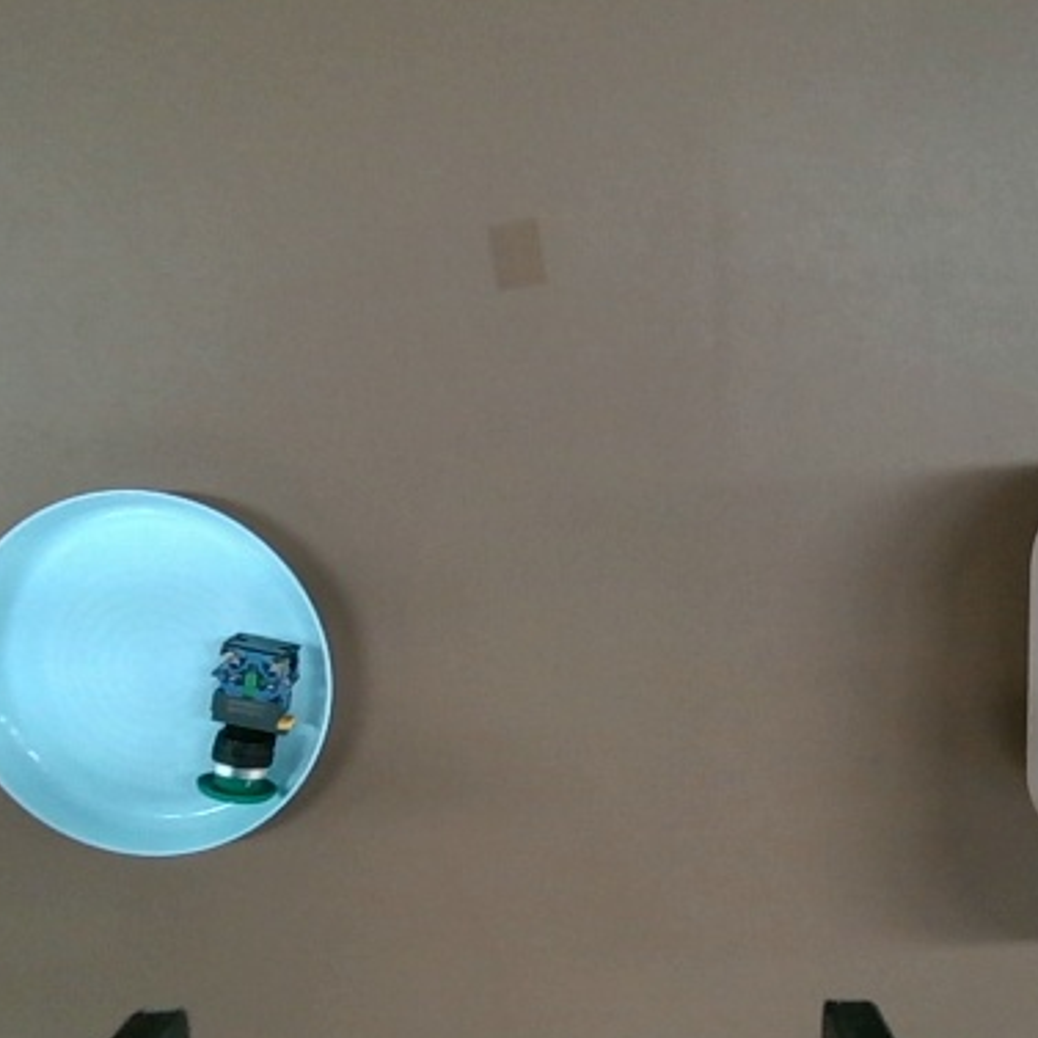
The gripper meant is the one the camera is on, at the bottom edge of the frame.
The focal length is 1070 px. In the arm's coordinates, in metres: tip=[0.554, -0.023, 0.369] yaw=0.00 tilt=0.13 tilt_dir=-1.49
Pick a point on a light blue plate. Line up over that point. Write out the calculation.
Light blue plate: at (97, 615)
Where the gripper would land: (552, 583)
Gap right in the image ≈ -0.227 m
Gap up in the image ≈ -0.011 m
Image right, in the arm's axes = (cos(yaw), sin(yaw)) = (cos(0.00), sin(0.00)) = (1.000, 0.000)
Image up, in the arm's axes = (-sin(yaw), cos(yaw)) = (0.000, 1.000)
Move = gap right * image right + gap up * image up = -0.227 * (1.000, 0.000) + (-0.011) * (0.000, 1.000) = (-0.227, -0.011) m
Goal = tip + move = (0.554, -0.023) + (-0.227, -0.011) = (0.327, -0.034) m
Distance to move = sqrt((-0.227)^2 + (-0.011)^2) = 0.227 m
Already lined up (within 0.02 m)? 0.227 >= 0.02, so no
